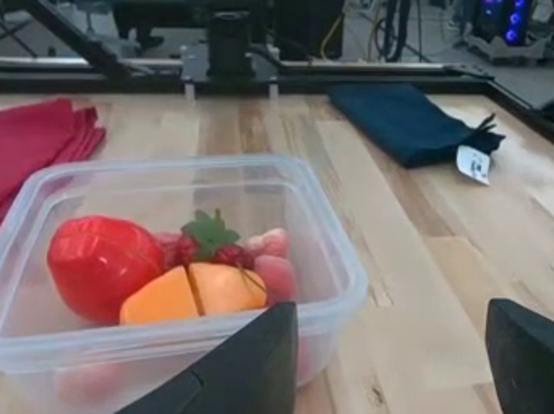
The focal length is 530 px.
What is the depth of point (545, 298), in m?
0.356
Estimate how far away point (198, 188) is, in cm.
35.4
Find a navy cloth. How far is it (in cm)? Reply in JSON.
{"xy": [391, 110], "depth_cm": 62.7}
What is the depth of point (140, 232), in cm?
29.7
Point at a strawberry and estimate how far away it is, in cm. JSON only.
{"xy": [232, 256], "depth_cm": 30.8}
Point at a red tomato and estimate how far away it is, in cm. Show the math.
Pixel: (106, 259)
Opposite edges: (63, 302), (134, 224)
Span in pixels = √((134 - 63)² + (302 - 224)²) = 105 px
True span ≈ 5.7 cm
Distance from the camera = focal length · true span / span in pixels = 530 · 5.7 / 105 = 28.8 cm
